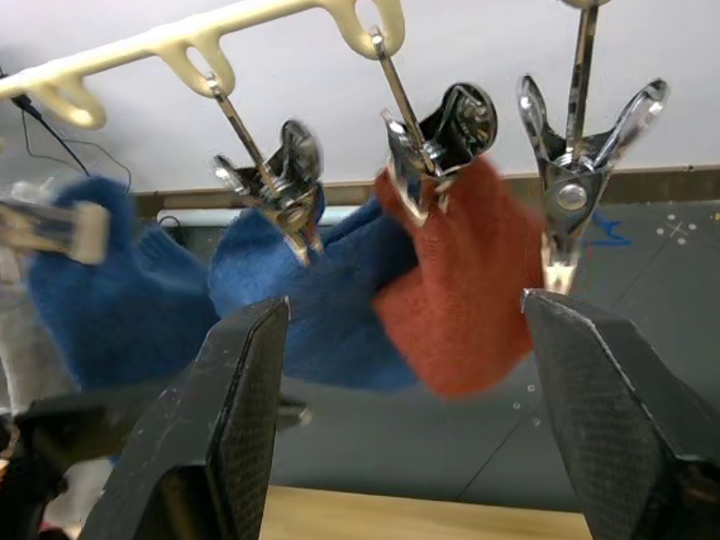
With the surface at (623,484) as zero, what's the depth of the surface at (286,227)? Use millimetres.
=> About 108 mm.
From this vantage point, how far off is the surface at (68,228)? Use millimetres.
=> About 196 mm.
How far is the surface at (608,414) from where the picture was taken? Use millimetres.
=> About 72 mm.
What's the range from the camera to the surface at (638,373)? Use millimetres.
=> About 68 mm.
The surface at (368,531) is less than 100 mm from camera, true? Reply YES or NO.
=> NO.
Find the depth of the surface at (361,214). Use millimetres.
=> About 195 mm.
